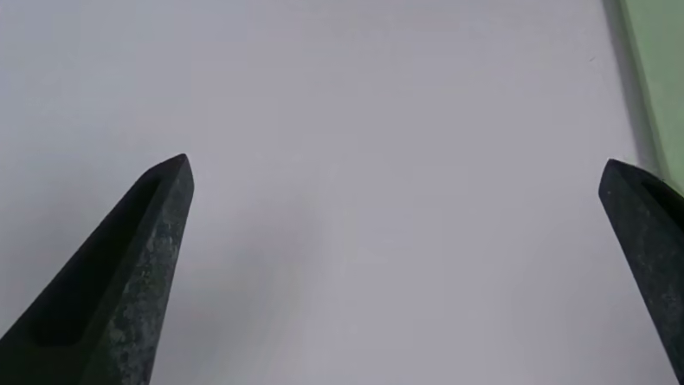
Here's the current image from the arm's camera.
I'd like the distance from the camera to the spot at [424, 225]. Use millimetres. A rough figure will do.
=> 321 millimeters.
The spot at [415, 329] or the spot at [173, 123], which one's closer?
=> The spot at [415, 329].
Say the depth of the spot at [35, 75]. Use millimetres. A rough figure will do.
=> 377 millimeters.
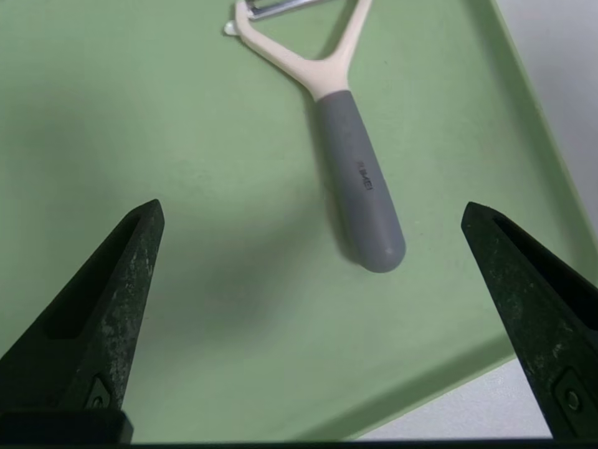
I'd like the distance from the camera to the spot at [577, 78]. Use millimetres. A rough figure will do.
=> 214 millimeters.
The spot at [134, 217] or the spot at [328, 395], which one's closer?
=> The spot at [134, 217].
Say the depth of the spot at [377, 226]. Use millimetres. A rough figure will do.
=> 181 millimeters.
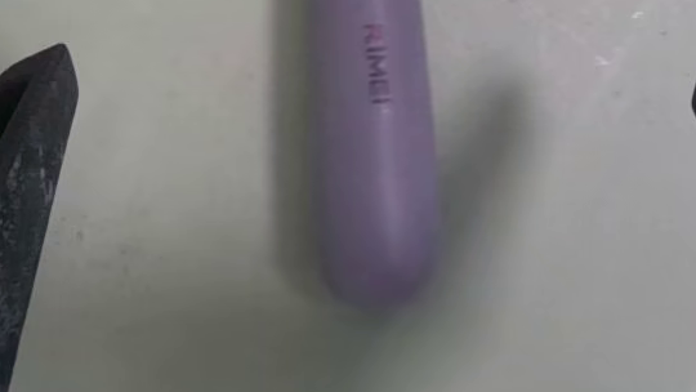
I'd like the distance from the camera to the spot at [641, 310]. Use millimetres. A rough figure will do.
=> 174 millimeters.
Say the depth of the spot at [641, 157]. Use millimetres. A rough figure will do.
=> 169 millimeters.
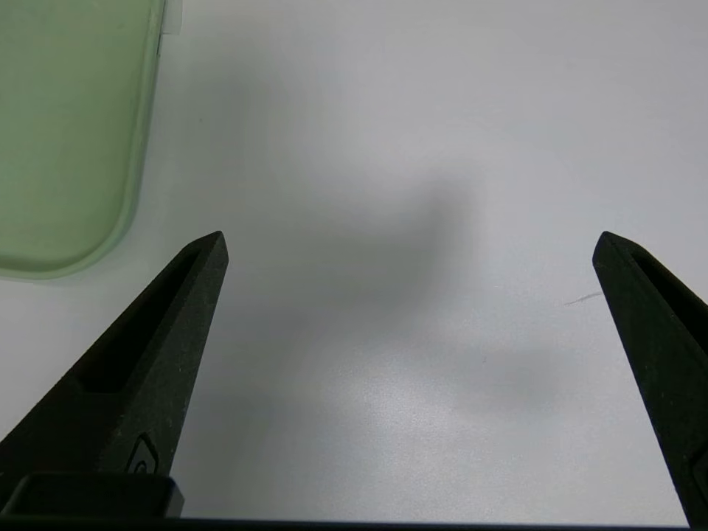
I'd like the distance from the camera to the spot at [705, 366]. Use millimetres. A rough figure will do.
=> 73 millimeters.
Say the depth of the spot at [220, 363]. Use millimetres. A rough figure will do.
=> 203 millimeters.
